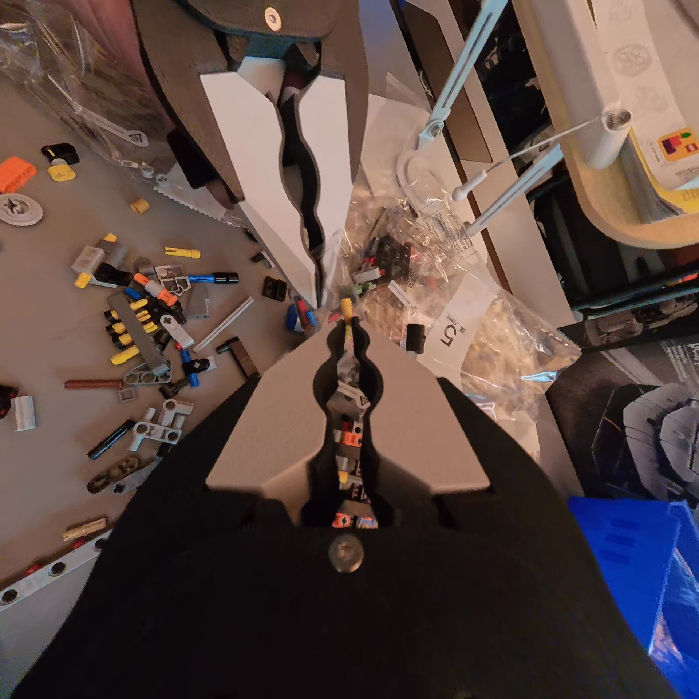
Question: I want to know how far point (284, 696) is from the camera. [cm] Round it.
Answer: Somewhere near 4 cm.

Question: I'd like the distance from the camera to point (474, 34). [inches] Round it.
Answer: That's 10 in.

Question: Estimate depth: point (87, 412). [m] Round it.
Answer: Close to 0.16 m.

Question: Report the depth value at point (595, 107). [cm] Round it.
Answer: I'd estimate 17 cm.

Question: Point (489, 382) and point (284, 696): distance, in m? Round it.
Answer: 0.28 m

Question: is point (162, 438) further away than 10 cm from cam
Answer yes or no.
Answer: Yes.

